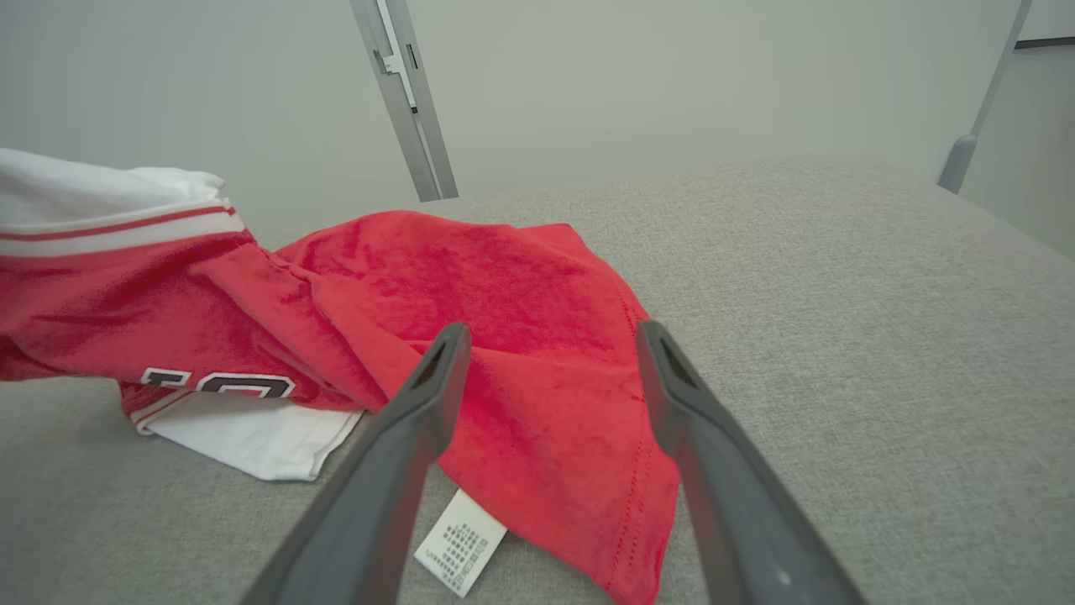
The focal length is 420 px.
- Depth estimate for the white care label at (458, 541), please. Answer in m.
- About 0.168 metres.
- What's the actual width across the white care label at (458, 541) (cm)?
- About 2.7 centimetres.
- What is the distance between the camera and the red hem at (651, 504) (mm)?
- About 153 millimetres.
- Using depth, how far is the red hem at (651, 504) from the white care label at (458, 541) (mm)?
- About 80 millimetres.
